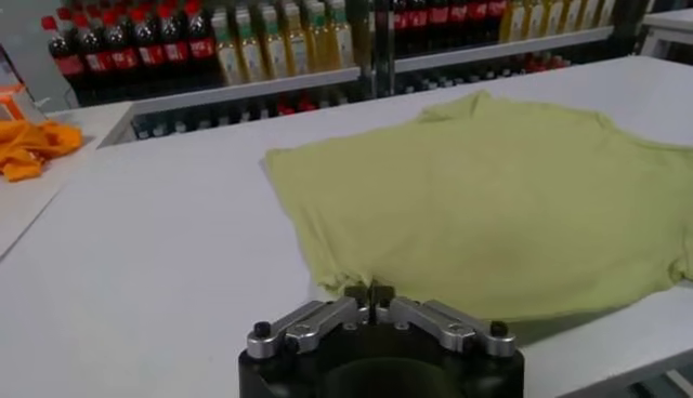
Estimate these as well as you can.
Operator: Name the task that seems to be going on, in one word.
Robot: Folding
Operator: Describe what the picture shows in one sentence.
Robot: A robot gripper is at the edge of a light green garment lying on a white table, with shelves of bottled drinks behind it and an orange cloth off to the left.
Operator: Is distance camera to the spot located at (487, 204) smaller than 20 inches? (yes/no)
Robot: yes
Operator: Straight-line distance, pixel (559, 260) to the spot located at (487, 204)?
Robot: Estimated: 4 inches.
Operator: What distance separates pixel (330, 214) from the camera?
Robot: Around 16 inches.
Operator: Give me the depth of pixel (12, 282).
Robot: 14 inches from the camera.
